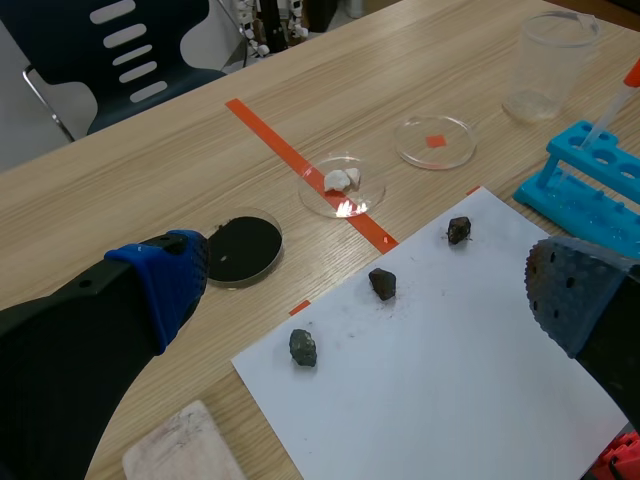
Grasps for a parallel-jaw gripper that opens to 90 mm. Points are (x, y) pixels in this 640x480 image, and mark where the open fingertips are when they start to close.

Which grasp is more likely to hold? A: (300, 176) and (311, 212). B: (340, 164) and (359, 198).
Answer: B

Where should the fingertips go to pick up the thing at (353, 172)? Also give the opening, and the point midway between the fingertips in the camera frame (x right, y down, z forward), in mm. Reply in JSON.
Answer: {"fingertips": [[309, 189], [373, 175]], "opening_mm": 71, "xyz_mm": [19, -69, 418]}

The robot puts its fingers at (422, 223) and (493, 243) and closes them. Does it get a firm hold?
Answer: Yes

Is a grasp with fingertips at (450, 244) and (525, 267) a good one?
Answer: No

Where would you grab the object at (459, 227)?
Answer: [[435, 227], [478, 240]]

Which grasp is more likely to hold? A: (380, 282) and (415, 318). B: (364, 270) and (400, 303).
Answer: B

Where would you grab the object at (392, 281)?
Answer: [[366, 300], [396, 272]]

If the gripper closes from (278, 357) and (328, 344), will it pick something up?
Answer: Yes

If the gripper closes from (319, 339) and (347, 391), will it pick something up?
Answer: No

